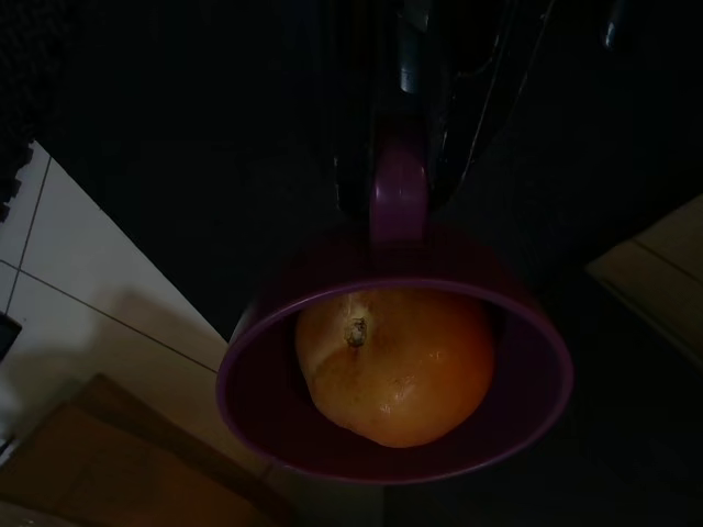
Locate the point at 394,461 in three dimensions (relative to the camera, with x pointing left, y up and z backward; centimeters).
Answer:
(-1.4, -6.7, -14.7)

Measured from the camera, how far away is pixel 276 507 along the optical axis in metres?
0.888

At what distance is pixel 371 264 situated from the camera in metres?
0.081

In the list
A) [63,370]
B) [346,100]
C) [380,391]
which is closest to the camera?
[346,100]

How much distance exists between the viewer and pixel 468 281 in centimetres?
7.9

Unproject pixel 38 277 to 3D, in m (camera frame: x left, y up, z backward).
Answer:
(0.529, -0.032, -0.757)

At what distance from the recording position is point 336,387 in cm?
13.5

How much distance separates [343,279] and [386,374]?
0.059 metres

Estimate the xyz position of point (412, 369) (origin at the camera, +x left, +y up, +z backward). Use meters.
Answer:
(-0.018, -0.032, -0.129)

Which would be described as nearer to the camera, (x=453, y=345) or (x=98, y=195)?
(x=453, y=345)

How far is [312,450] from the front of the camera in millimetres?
135

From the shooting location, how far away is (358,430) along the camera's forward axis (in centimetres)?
13.4

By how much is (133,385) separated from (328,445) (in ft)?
2.716

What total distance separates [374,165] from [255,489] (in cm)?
95.8

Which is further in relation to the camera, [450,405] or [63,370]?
[63,370]

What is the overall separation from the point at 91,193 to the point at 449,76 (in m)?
0.779

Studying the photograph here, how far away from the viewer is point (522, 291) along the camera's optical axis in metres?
0.093

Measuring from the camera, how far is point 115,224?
2.316ft

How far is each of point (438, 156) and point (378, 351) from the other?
6.9 cm

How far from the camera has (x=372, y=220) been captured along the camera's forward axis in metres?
0.080

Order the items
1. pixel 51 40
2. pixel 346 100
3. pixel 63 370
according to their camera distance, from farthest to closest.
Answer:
pixel 63 370 > pixel 51 40 > pixel 346 100

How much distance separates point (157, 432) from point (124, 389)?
103 millimetres

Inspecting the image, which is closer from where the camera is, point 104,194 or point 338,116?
point 338,116
